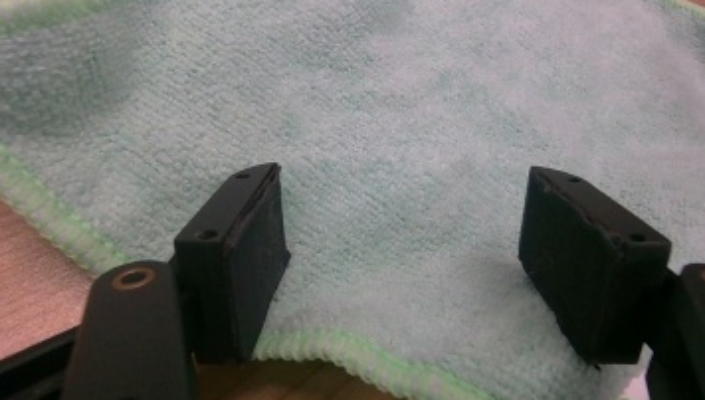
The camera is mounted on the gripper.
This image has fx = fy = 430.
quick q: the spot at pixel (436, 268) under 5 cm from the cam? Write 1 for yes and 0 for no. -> 0
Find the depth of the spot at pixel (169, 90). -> Around 10.8 cm
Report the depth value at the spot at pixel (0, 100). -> Around 9.1 cm
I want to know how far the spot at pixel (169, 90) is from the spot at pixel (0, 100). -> Around 3.2 cm
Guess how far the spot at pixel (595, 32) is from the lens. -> Around 18.3 cm
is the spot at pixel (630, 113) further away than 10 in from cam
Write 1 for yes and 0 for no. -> 0
